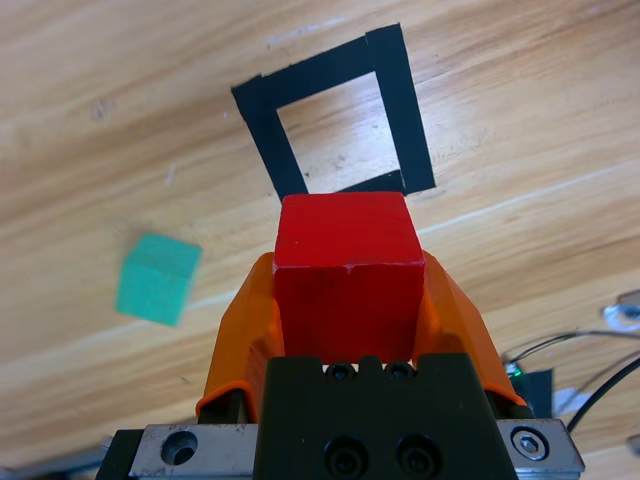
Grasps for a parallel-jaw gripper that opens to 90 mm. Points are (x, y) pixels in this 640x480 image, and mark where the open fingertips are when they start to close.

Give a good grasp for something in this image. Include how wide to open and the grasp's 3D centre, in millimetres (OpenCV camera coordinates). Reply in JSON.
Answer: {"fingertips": [[119, 256], [211, 283]], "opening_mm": 64, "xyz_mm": [-106, 19, 272]}

